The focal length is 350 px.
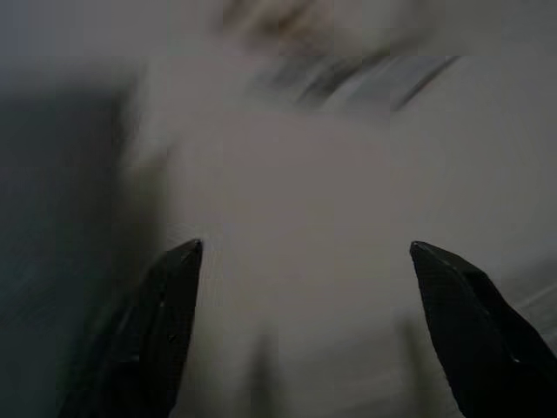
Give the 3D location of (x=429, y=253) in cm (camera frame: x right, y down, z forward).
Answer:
(4.4, 1.5, 10.1)

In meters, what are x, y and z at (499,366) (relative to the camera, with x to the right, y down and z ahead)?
(0.044, 0.032, 0.069)

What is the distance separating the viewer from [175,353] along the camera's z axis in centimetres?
7.9

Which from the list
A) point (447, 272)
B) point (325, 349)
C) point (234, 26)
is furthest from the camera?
point (234, 26)

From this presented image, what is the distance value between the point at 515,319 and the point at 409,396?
152mm

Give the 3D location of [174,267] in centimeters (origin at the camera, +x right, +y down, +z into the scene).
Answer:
(-2.6, 1.6, 9.0)

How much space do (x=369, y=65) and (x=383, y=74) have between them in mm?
35

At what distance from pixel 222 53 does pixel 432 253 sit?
84.2cm

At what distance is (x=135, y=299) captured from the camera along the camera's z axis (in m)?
0.078

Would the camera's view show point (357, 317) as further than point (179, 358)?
Yes

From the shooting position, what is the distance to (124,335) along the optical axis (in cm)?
7.0

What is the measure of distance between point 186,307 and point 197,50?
87.5 cm

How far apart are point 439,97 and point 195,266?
34.7cm

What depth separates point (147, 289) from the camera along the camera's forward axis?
0.081m

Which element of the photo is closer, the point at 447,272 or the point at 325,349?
the point at 447,272

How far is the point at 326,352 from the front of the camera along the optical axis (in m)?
0.197

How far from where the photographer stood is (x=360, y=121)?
36.7 centimetres

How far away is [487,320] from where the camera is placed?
0.241 ft

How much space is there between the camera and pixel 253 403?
19.4cm

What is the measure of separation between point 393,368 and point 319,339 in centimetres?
4.5

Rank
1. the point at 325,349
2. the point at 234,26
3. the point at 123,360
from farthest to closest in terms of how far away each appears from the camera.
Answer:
the point at 234,26
the point at 325,349
the point at 123,360

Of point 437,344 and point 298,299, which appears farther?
point 298,299

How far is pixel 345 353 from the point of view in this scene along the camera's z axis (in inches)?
7.76
